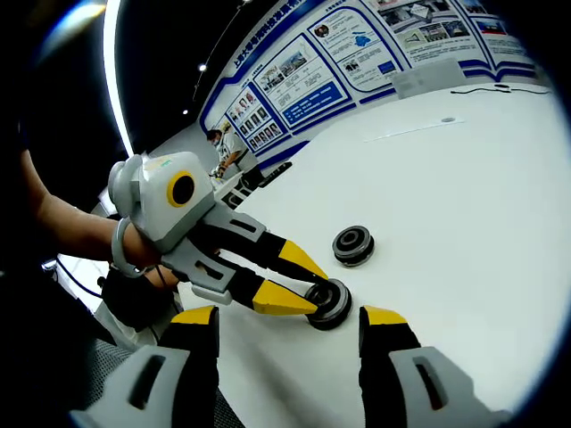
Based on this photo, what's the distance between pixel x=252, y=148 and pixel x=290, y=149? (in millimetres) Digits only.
968

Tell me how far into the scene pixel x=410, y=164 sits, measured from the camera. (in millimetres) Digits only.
249

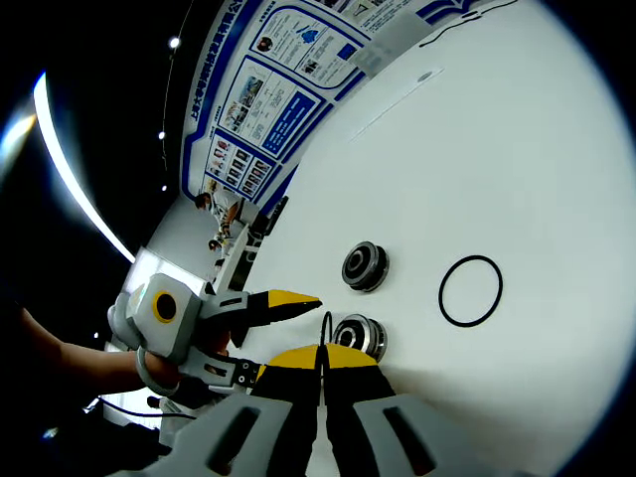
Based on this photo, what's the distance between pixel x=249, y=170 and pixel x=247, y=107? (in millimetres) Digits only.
1109

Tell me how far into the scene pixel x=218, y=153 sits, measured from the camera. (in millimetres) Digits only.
2780

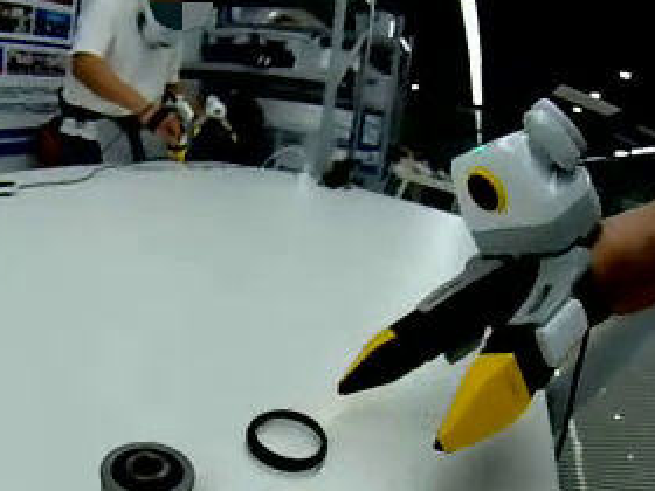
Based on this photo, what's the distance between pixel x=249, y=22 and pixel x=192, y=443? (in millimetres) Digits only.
3859

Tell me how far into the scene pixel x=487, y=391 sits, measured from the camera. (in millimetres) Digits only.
188

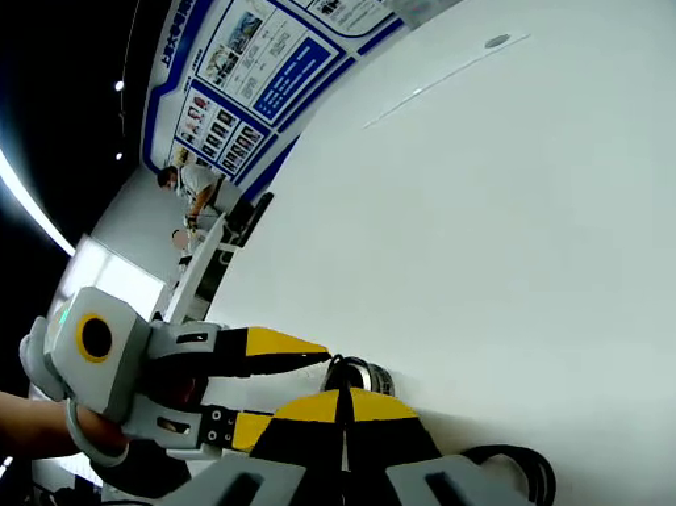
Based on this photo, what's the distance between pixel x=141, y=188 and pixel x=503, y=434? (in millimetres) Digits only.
5104

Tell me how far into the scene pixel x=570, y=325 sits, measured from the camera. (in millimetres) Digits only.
80

